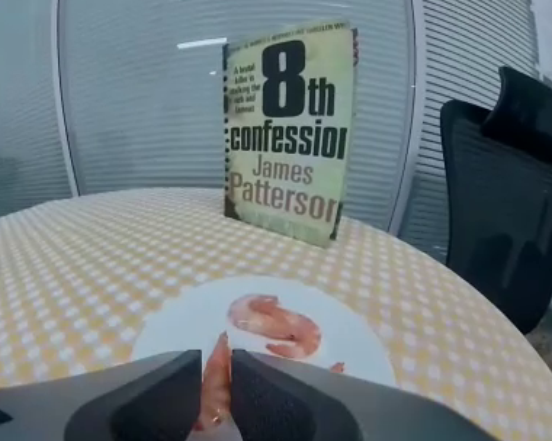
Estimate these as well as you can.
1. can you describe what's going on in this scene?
a gripper is holding a pinkish shrimp-like piece over a white plate with more shrimp on it. the plate sits on a table with a yellow and white checked cloth, and a james patterson book stands upright behind it. there's a dark chair off to the right and blinds in the background.
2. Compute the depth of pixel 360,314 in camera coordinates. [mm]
167 millimetres
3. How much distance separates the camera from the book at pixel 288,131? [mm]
254 millimetres
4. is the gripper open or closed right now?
closed on something pinkish-orange
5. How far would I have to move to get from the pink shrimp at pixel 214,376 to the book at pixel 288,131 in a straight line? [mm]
248 millimetres
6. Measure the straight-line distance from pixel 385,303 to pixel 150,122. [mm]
677 millimetres
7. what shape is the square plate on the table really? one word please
round
